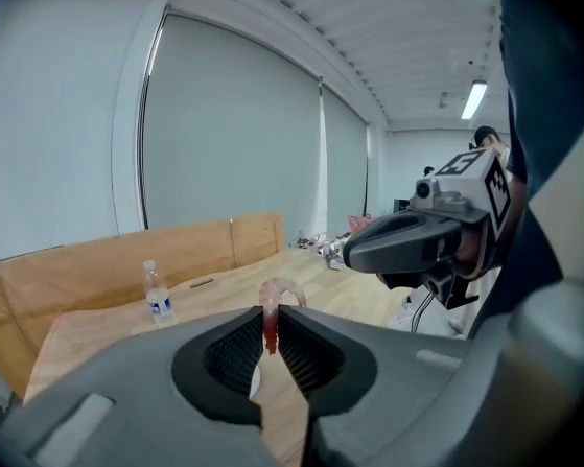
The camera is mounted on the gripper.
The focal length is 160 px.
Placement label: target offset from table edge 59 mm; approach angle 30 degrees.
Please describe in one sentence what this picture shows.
The picture shows a gripper with dark ribbed fingers holding a pinkish, curved, shrimp-like item above a table with a bottle, while a second grey gripper device is visible to the right in a room with large covered windows.
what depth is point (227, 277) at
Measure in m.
~0.73 m
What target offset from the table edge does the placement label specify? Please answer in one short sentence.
The label specifies a target offset of 59 mm.
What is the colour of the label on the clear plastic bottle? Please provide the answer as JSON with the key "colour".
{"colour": "blue"}
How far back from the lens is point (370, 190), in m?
~3.29 m
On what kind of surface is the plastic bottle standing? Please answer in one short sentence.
The bottle is standing on a light wooden tabletop.
